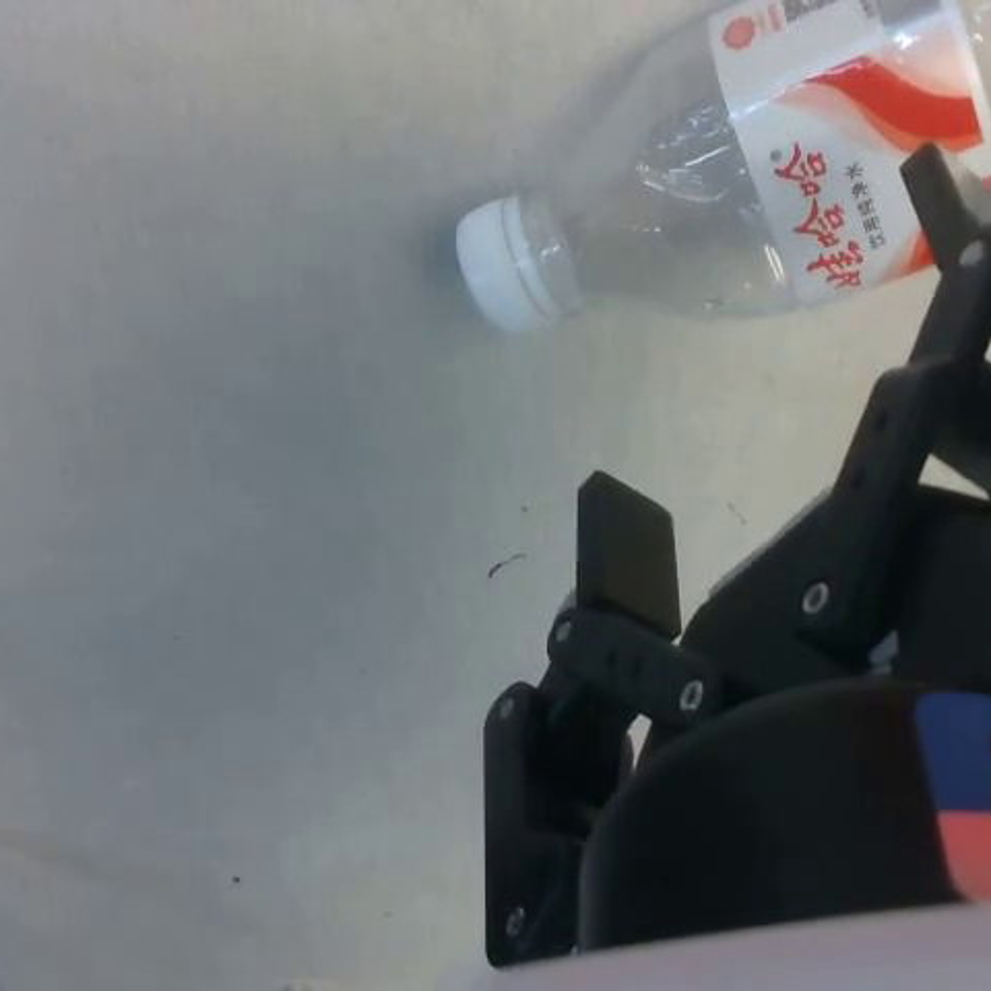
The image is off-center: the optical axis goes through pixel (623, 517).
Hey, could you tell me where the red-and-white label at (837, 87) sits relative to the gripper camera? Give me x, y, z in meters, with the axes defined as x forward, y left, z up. 0.254, -0.043, 0.087
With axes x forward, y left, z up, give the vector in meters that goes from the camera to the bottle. 0.267, -0.024, 0.070
